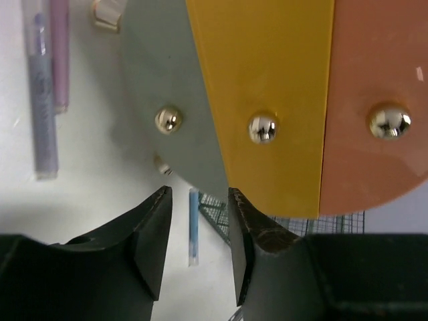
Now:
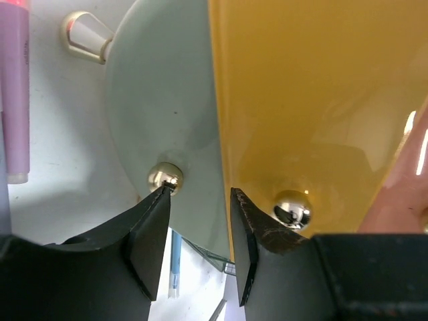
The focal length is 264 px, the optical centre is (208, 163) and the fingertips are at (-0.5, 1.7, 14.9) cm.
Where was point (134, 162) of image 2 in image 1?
[144, 109]
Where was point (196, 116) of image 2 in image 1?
[183, 56]
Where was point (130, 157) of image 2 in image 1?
[141, 105]
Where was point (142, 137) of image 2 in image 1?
[147, 83]
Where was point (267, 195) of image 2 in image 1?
[243, 119]
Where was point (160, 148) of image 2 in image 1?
[162, 92]
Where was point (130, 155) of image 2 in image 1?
[140, 103]
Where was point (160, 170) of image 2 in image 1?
[163, 112]
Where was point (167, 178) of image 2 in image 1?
[169, 118]
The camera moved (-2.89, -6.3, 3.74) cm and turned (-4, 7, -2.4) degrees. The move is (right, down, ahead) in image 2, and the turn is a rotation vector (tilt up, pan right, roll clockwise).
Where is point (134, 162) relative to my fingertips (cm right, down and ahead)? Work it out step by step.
Same point in image 1: (144, 109)
Lens distortion: small
Without the rotation = (144, 109) rotated by (4, -7, 2.4) degrees = (110, 83)
Disparity in y = 83 - 162 = -79 px
Pixels from centre = 83 - 163 = -80 px
Depth = (focal length * move down - pixels from centre * move ahead) / disparity = (264 * (-6.3) - (-80) * 3.74) / (-79) = (-1663.2 - (-299.2)) / (-79) = -1364 / (-79) = 17.3 cm
Right of the camera = (x - centre x) * depth / focal length = (134 - 208) * 17.3 / 264 = -4.8 cm
Down from the camera = (y - centre y) * depth / focal length = (162 - 163) * 17.3 / 264 = -0.1 cm
From the fingertips = (right, down, depth) - fingertips = (-4.8, -0.1, 17.3) - (-0.5, 1.7, 14.9) = (-4.3, -1.8, 2.4) cm
Is that point where the fingertips would close? no
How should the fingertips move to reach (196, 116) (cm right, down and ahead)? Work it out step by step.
Same point in image 1: (183, 56)
Lens distortion: small
Without the rotation = (183, 56) rotated by (4, -7, 2.4) degrees = (154, 30)
Disparity in y = 30 - 116 = -86 px
Pixels from centre = 30 - 163 = -133 px
Depth = (focal length * move down - pixels from centre * move ahead) / disparity = (264 * (-6.3) - (-133) * 3.74) / (-86) = (-1663.2 - (-497.42)) / (-86) = -1165.78 / (-86) = 13.6 cm
Right of the camera = (x - centre x) * depth / focal length = (196 - 208) * 13.6 / 264 = -0.6 cm
Down from the camera = (y - centre y) * depth / focal length = (116 - 163) * 13.6 / 264 = -2.4 cm
From the fingertips = (right, down, depth) - fingertips = (-0.6, -2.4, 13.6) - (-0.5, 1.7, 14.9) = (-0.1, -4.1, -1.3) cm
Is that point where the fingertips would close? no
